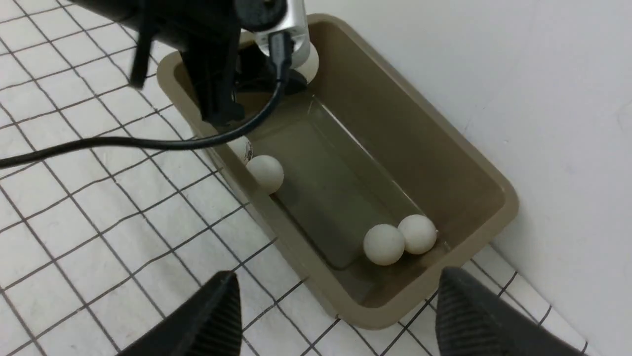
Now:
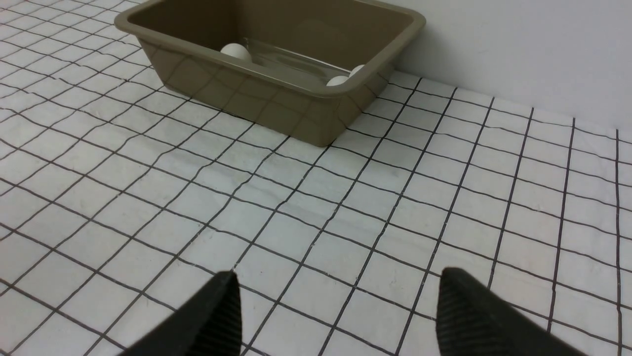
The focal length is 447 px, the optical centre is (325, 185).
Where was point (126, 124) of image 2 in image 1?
[130, 188]
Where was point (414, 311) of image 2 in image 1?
out of view
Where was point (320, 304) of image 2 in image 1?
out of view
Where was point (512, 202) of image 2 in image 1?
out of view
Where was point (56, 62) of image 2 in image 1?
[88, 48]
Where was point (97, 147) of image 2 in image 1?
[84, 217]
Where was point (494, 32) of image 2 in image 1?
[589, 256]
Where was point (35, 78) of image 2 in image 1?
[59, 66]
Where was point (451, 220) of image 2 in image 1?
out of view
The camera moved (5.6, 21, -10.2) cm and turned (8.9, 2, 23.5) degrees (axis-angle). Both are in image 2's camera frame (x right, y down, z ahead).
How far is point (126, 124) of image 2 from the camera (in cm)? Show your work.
In image 1: (130, 188)
Lens distortion: small
With the camera's turn undone = (130, 188) rotated by (-8.9, -2, -23.5) degrees = (139, 342)
Disparity in y = 342 - 124 = 218 px
Pixels from centre = 342 - 185 = 157 px
Depth = (focal length × move down - pixels from centre × move ahead) / disparity = (447 × 21 - 157 × (-10.2)) / 218 = (9387 - (-1601.4)) / 218 = 10988.4 / 218 = 50.4 cm
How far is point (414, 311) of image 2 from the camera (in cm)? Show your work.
In image 1: out of view, so can't triangulate
Depth ≈ 34.0 cm
